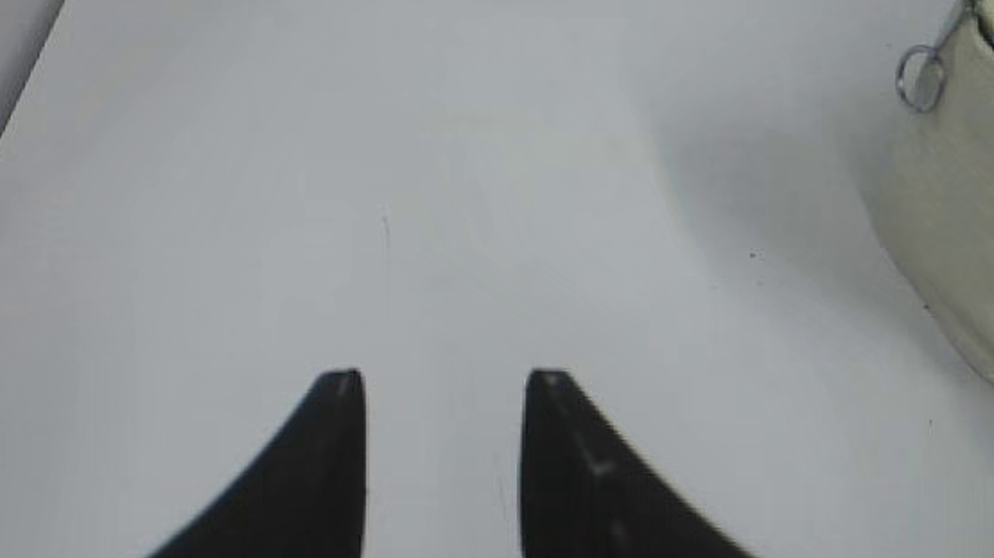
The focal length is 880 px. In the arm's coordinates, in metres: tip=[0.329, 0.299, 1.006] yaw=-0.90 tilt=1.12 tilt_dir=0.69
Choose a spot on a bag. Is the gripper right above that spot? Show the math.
Bag: at (950, 173)
Going straight down, the gripper lands: below the picture
Error right in the picture ~ 0.215 m
Error up in the picture ~ 0.213 m
Picture right, in the arm's axes = (cos(yaw), sin(yaw)) = (cos(-0.90), sin(-0.90)) = (0.622, -0.783)
Picture up, in the arm's axes = (-sin(yaw), cos(yaw)) = (0.783, 0.622)
Move = error right * picture right + error up * picture up = 0.215 * (0.622, -0.783) + 0.213 * (0.783, 0.622) = (0.301, -0.036) m
Target = tip + move = (0.329, 0.299) + (0.301, -0.036) = (0.630, 0.263) m
Length of the move = sqrt(0.301**2 + (-0.036)**2) = 0.303 m
Lined up (within 0.02 m)? 0.303 >= 0.02, so no
